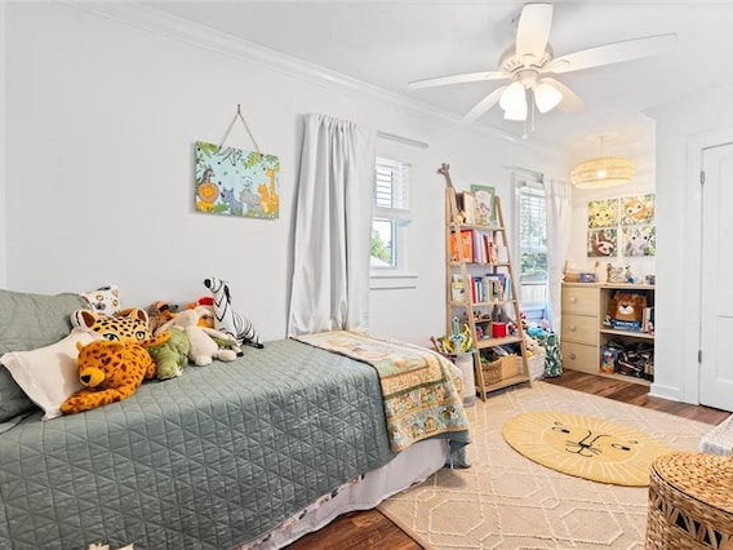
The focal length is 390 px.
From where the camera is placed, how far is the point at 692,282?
311 cm

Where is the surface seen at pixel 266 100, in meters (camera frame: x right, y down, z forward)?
(-0.65, -1.14, 2.53)

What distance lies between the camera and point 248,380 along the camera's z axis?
1.62 m

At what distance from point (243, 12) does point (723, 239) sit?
368 centimetres

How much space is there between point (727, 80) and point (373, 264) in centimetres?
291

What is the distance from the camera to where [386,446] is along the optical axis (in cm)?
181

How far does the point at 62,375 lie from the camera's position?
1.32m

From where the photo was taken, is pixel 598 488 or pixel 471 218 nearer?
pixel 598 488

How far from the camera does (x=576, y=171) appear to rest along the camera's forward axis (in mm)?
3689

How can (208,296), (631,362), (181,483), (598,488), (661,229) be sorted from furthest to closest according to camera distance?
(631,362), (661,229), (208,296), (598,488), (181,483)

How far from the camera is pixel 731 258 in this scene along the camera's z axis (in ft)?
9.56

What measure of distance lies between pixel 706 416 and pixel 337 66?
3.68m

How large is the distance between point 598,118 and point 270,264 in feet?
10.5

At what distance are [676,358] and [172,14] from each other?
4.35 metres

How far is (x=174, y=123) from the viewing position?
2218 mm

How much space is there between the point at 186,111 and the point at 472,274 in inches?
106

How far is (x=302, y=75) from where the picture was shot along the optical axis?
2.66 m

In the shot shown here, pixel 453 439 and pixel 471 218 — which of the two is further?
pixel 471 218

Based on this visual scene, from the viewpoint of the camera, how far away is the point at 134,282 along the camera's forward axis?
2.12 m

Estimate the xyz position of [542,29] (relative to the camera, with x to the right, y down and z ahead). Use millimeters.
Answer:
(826, -1154, 1820)

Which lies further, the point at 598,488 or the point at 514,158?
the point at 514,158

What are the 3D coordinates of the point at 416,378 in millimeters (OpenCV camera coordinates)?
(250, 525, 1959)

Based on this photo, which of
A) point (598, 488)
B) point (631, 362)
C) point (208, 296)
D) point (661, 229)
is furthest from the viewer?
point (631, 362)
